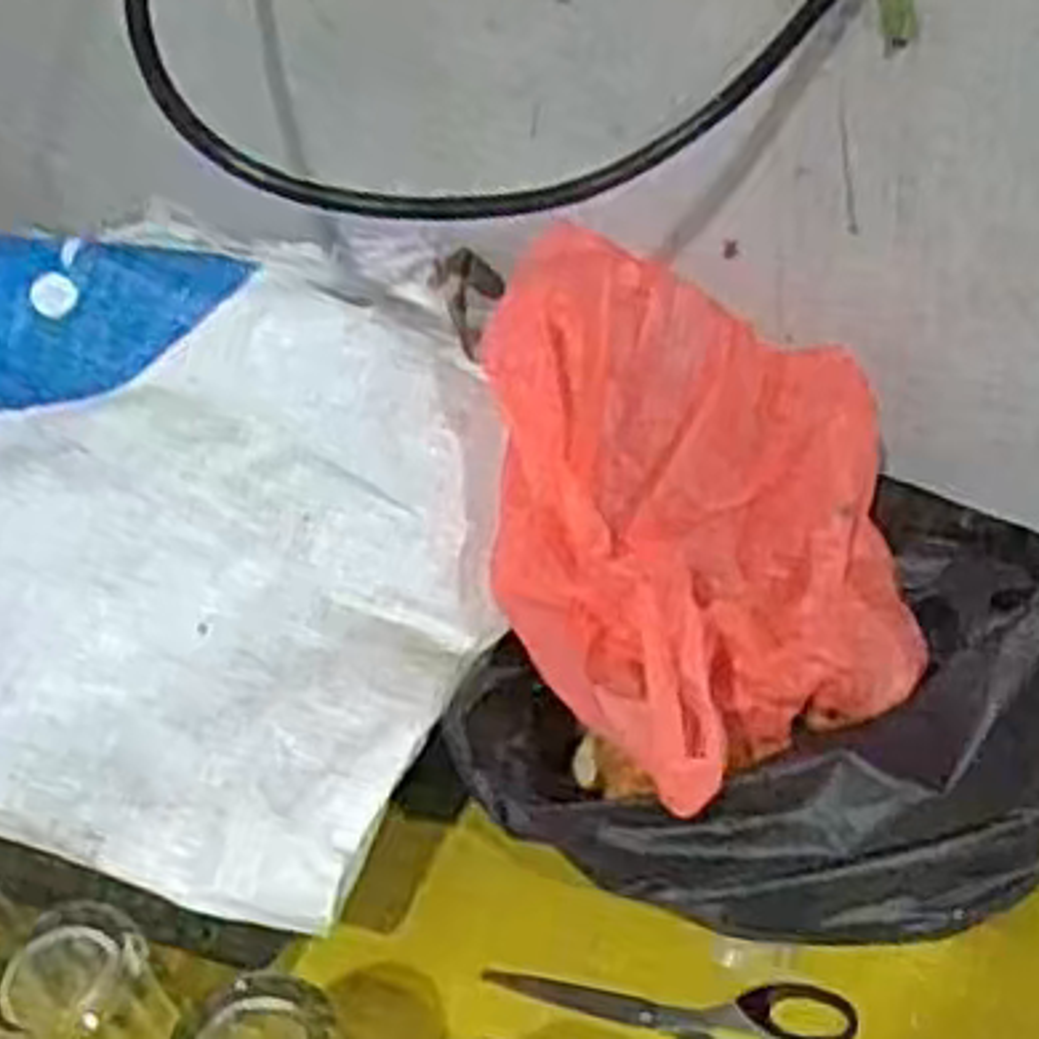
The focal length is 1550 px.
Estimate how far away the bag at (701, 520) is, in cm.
61.6
